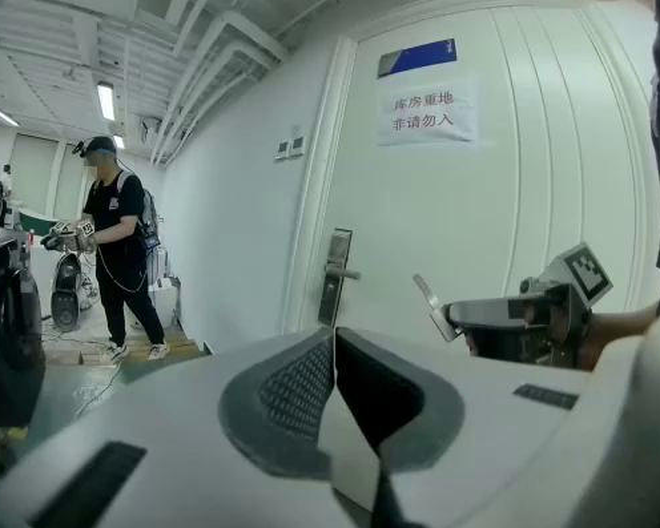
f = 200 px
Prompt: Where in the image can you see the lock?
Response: (337,275)

